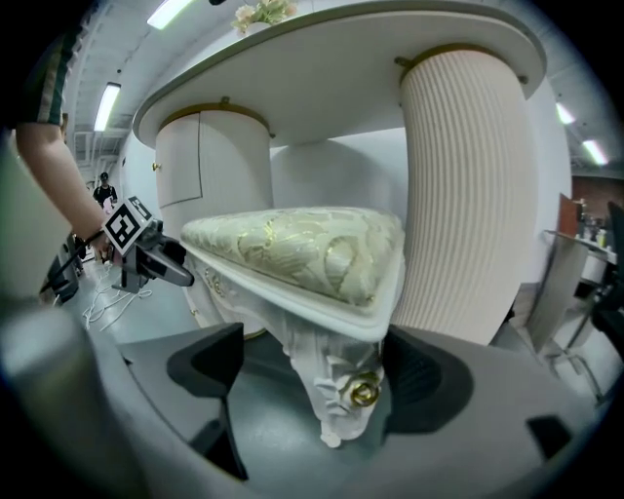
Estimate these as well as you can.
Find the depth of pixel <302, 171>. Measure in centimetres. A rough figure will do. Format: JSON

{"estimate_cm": 66}

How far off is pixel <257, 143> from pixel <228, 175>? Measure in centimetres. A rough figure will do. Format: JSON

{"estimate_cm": 14}

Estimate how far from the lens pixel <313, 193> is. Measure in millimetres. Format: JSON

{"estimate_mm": 685}

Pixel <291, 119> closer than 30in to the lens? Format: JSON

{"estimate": true}

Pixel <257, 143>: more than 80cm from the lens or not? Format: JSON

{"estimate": false}

